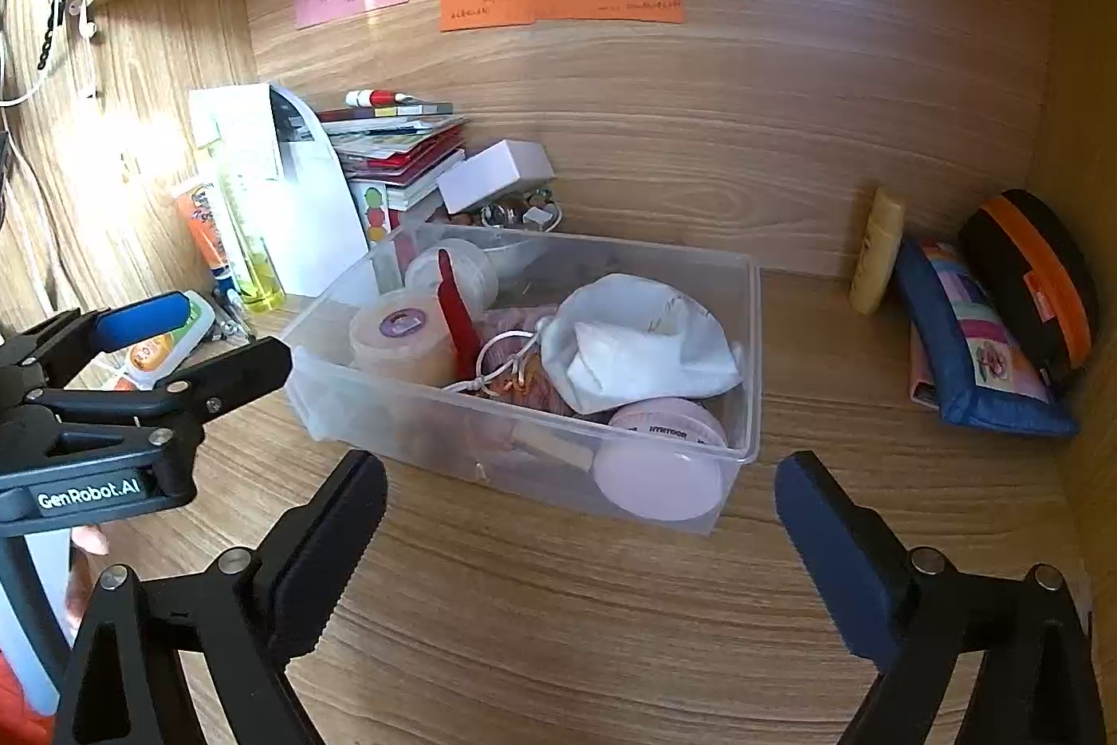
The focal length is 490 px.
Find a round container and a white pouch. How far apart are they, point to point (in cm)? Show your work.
Round container: at (402, 337), depth ≈ 25.3 cm
White pouch: at (627, 337), depth ≈ 22.0 cm
Gap in the image plane ≈ 11.8 cm
Depth gap = 25.3 - 22.0 = 3.3 cm
Distance = √(gap in the image plane² + depth gap²) = √(11.8² + 3.3²) = 12.3 cm
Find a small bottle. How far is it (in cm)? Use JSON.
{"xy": [885, 226], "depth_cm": 31.7}
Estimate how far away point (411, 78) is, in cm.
37.0
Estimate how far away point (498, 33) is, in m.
0.34
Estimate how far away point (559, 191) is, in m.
0.41
